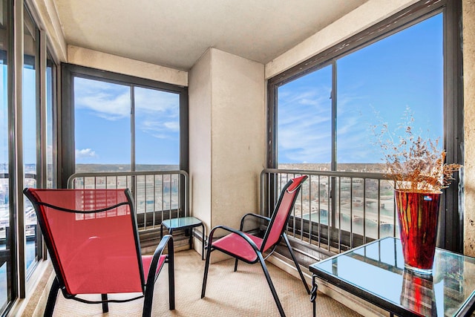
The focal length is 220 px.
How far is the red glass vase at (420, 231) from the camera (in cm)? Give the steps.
Opposite edges: (418, 191), (412, 270)
Real size ≈ 35.8 cm
Size in the image = √((418 − 412)² + (270 − 191)²) = 79 px
Depth = focal length × real size ÷ size in the image = 220 × 35.8 ÷ 79 = 99.7 cm
